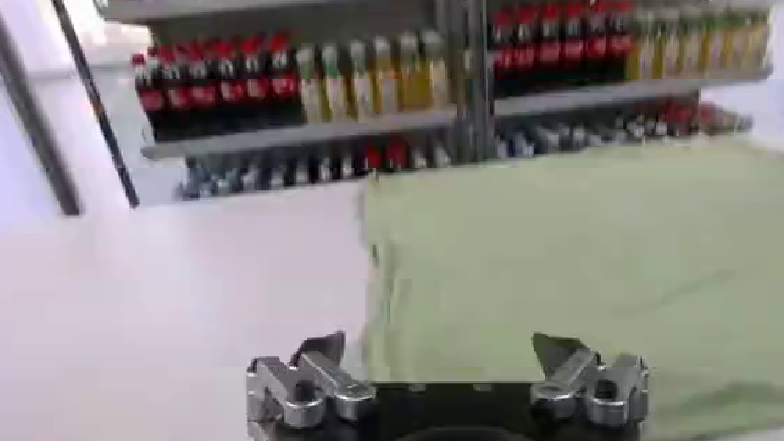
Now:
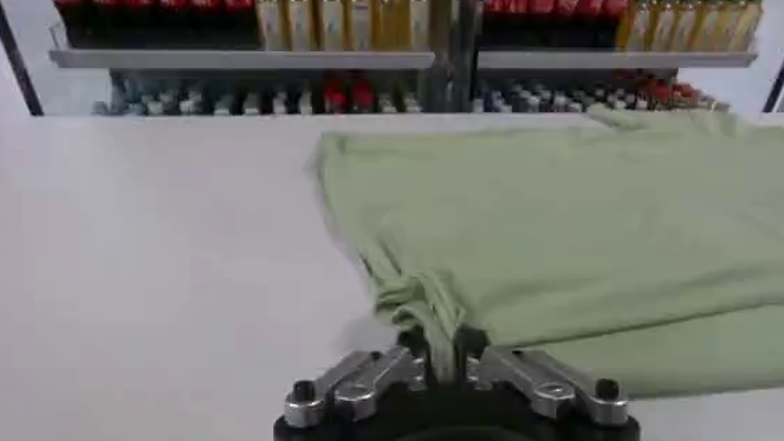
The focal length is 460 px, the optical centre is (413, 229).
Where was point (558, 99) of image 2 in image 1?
[577, 133]
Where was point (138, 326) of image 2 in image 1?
[227, 339]
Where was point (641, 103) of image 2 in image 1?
[661, 128]
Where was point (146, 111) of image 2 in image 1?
[215, 188]
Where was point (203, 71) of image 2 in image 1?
[261, 149]
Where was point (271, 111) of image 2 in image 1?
[318, 177]
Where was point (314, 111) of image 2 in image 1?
[354, 172]
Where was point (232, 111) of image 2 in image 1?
[285, 180]
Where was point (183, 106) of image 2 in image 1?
[245, 179]
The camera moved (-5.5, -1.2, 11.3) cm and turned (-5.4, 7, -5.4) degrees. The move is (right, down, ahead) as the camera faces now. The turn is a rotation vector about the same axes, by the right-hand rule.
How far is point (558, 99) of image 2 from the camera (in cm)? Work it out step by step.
Match in image 1: (577, 133)
Lens distortion: small
With the camera's turn undone = (577, 133) rotated by (5.4, -7, 5.4) degrees = (529, 104)
Disparity in x = 529 - 558 = -29 px
Pixels from centre = 529 - 413 = 116 px
Depth = (focal length · move right - pixels from centre · move ahead) / disparity = (460 · (-5.5) - 116 · 11.3) / (-29) = (-2530 - 1310.8) / (-29) = -3840.8 / (-29) = 132.4 cm
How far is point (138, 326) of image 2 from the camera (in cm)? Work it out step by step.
Match in image 1: (227, 339)
Lens distortion: small
With the camera's turn undone = (227, 339) rotated by (5.4, -7, 5.4) degrees = (154, 278)
Disparity in y = 278 - 326 = -48 px
Pixels from centre = 278 - 229 = 49 px
Depth = (focal length · move down - pixels from centre · move ahead) / disparity = (460 · (-1.2) - 49 · 11.3) / (-48) = (-552 - 553.7) / (-48) = -1105.7 / (-48) = 23.0 cm
